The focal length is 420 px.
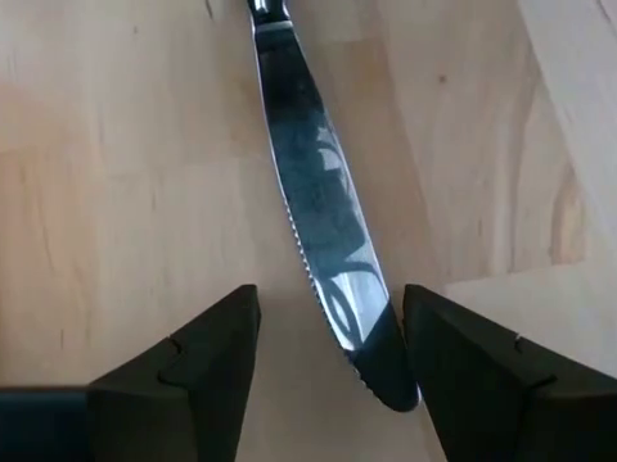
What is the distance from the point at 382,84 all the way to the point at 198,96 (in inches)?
2.16

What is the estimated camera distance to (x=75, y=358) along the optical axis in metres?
0.105

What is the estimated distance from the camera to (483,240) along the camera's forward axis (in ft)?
0.384

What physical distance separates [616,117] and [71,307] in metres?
0.165

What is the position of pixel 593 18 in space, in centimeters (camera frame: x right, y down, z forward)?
(8.9, -6.7, 13.3)

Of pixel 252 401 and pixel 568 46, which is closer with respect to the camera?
pixel 252 401

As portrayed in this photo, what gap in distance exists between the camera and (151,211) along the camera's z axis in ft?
0.375

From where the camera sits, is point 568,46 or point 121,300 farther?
point 568,46

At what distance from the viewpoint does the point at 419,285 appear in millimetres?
114

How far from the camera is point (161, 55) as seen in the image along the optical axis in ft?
0.408

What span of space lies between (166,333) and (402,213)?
72 mm

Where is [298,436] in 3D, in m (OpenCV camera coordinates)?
(-0.002, 0.052, 0.104)

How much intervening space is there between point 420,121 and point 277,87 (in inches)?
1.70

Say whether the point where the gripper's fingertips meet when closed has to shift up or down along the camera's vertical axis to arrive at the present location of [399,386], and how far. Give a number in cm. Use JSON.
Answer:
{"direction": "down", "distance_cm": 1.9}

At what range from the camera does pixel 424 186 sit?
0.120m

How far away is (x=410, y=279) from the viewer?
11.4cm

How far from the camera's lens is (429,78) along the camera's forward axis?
0.127 m

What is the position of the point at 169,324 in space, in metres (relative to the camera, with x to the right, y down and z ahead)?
(-0.037, 0.025, 0.108)

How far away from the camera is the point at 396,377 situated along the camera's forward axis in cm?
10.4

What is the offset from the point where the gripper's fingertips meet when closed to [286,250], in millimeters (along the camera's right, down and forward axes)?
(-12, -15, 4)

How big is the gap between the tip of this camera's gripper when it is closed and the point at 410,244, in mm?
28

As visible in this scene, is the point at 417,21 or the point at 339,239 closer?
the point at 339,239

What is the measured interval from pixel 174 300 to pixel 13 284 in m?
0.044

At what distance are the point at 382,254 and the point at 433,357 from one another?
0.112 feet

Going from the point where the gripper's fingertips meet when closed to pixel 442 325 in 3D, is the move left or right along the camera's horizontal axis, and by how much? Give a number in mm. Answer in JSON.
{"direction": "right", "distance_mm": 20}
